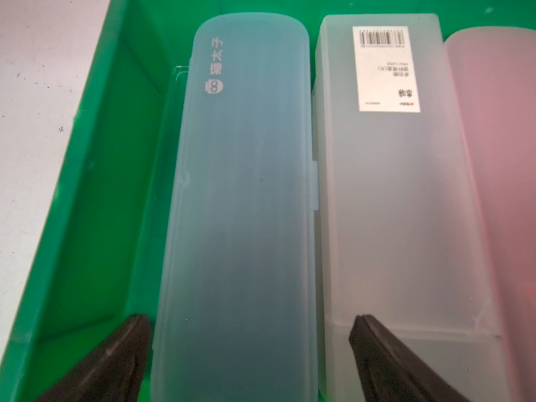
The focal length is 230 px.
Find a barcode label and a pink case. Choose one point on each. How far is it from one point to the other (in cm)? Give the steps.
Barcode label: pixel (372, 37), depth: about 13.6 cm
Pink case: pixel (524, 108), depth: about 13.3 cm
Difference in the image plane: about 9.8 cm
Depth difference = 13.6 - 13.3 = 0.3 cm
Total distance = sqrt(difference in the image plane^2 + depth difference^2) = sqrt(9.8^2 + 0.3^2) = 9.8 cm
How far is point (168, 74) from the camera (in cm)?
18.2
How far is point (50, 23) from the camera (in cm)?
20.7
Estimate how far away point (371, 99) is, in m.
0.127
